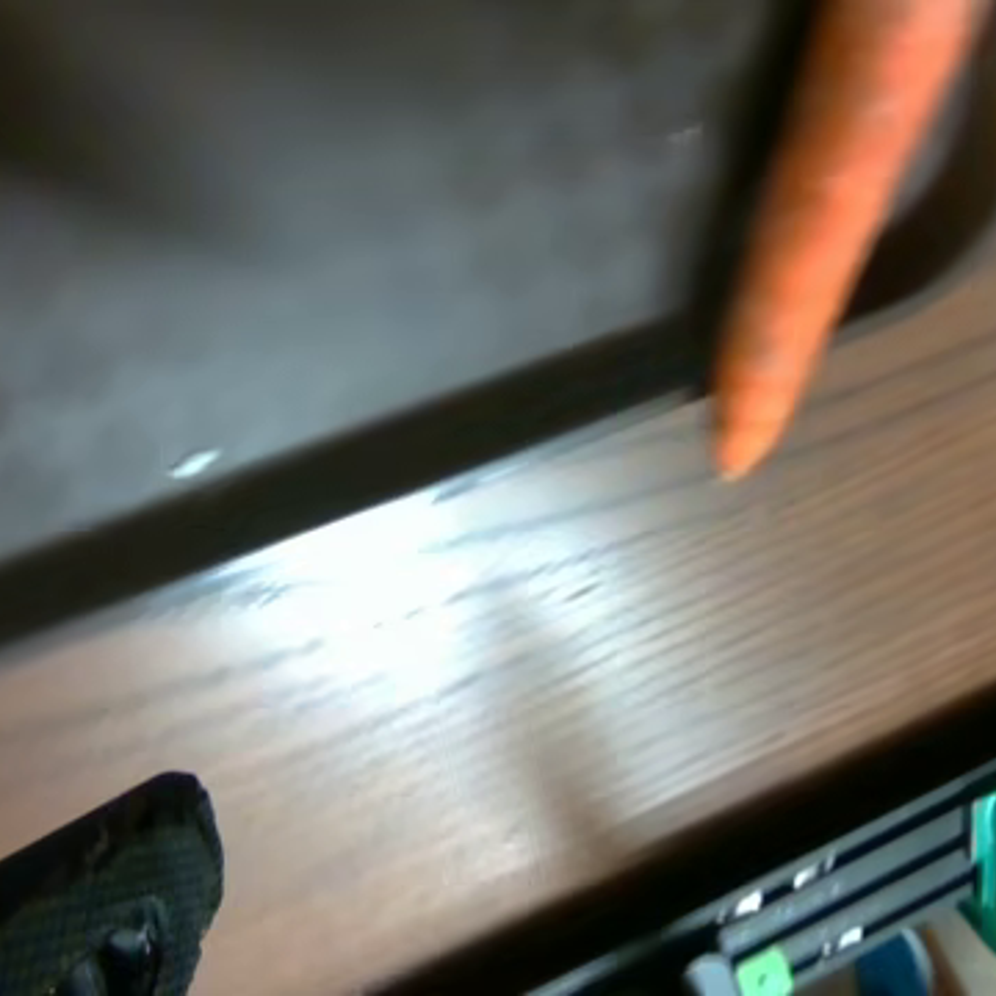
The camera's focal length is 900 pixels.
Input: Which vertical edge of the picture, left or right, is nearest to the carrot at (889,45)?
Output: right
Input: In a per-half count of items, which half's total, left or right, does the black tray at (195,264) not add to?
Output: right
